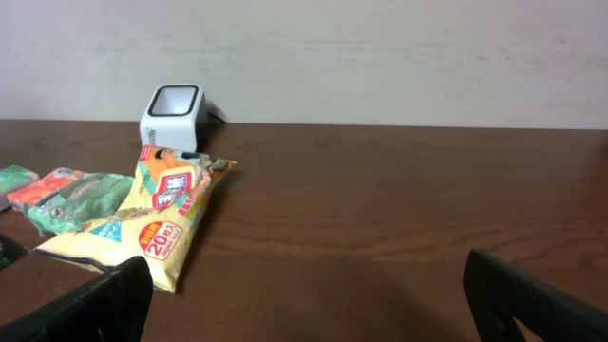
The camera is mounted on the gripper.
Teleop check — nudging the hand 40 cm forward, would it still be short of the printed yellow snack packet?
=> nope
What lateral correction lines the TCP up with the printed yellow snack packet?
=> left 14.5 cm
